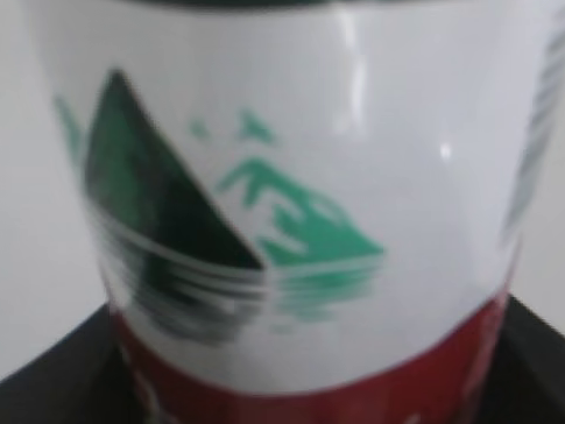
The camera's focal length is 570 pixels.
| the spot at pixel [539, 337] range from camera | 3.5 inches |
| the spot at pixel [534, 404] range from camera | 3.2 inches |
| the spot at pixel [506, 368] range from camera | 3.5 inches |
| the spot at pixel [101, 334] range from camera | 3.6 inches |
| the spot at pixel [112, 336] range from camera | 3.6 inches |
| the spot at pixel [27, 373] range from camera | 3.2 inches |
